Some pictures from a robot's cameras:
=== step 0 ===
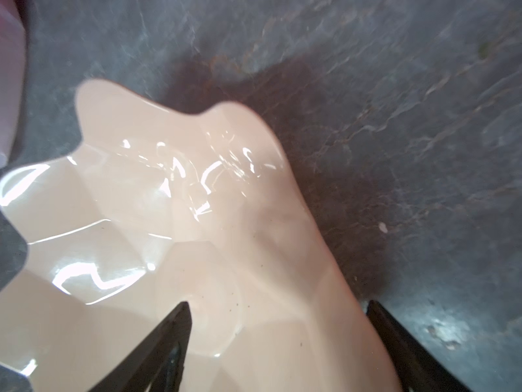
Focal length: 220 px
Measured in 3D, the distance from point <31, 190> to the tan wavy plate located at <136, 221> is 6.3 cm.
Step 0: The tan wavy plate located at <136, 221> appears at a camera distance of 17.6 cm.
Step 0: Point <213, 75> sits 16.9 cm from the camera.
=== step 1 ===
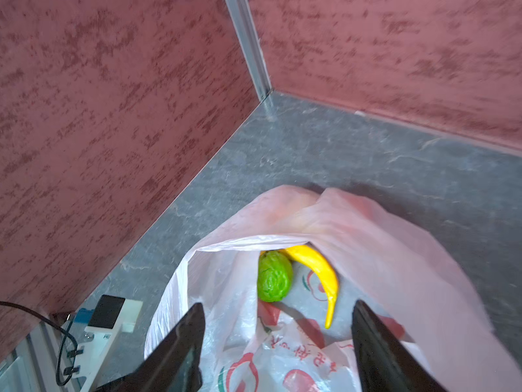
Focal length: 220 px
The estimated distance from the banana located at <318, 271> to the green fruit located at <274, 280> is 7.2 cm.
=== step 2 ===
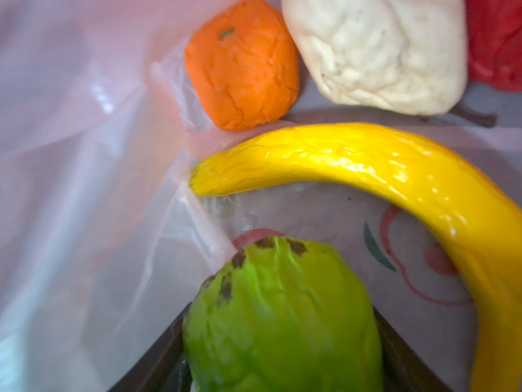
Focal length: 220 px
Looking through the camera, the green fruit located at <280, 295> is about 7.1 cm away.
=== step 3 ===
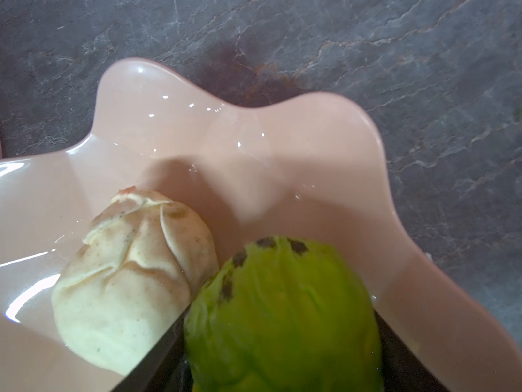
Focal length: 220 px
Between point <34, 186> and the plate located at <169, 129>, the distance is 7.4 cm.
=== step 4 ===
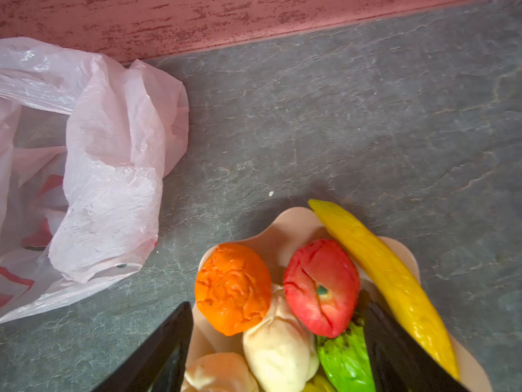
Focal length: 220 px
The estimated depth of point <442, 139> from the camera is 26.6 cm.
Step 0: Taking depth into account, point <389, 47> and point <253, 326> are 17.9 cm apart.
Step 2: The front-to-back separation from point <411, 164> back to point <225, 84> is 2.9 cm.
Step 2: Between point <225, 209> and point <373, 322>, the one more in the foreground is point <373, 322>.
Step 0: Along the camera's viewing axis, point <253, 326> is 14.6 cm out.
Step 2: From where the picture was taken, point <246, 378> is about 6.4 cm away.
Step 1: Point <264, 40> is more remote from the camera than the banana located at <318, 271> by 21.4 cm.
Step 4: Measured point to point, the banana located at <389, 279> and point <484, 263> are 14.6 cm apart.
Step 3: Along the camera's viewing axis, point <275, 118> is 9.8 cm out.
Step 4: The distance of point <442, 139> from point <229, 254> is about 29.4 cm.
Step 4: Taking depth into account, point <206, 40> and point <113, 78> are 23.9 cm apart.
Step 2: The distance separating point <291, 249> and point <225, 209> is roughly 9.0 cm.
